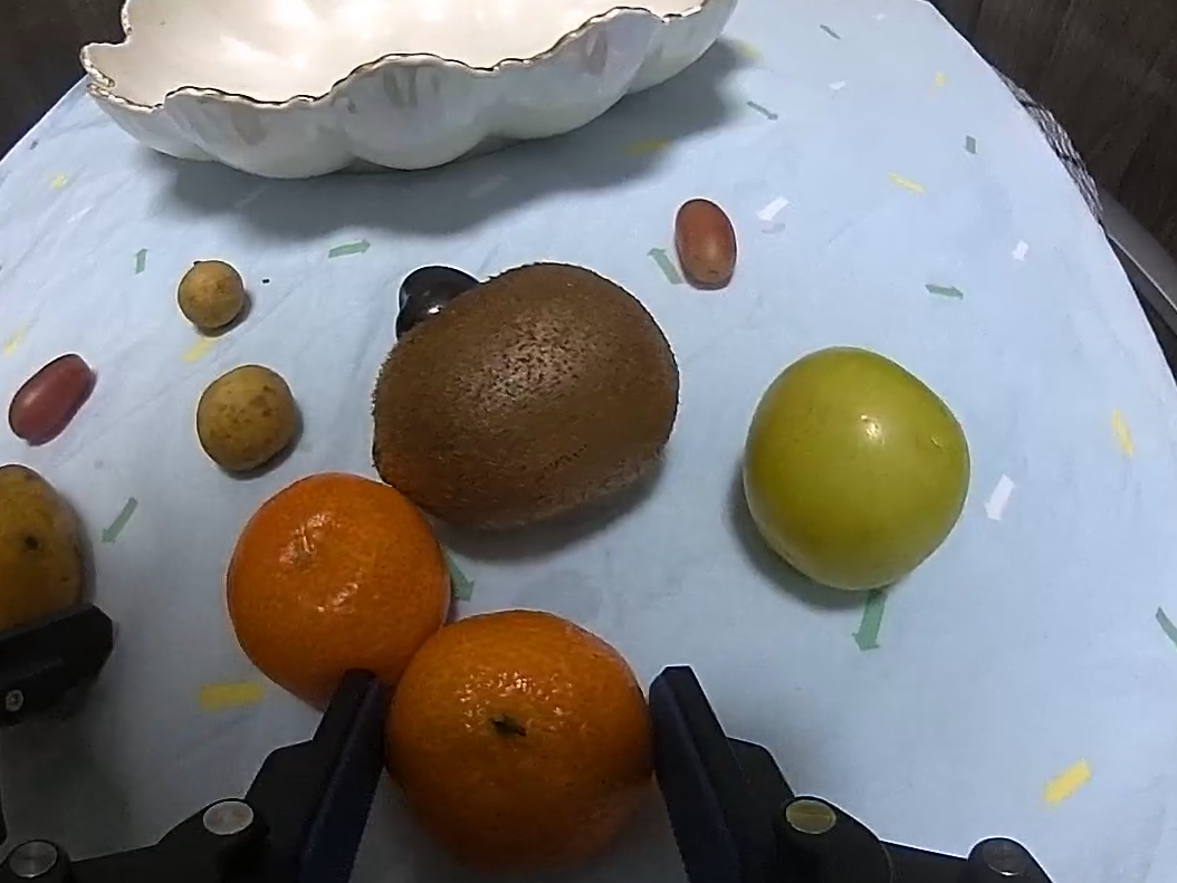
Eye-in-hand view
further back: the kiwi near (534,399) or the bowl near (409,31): the bowl
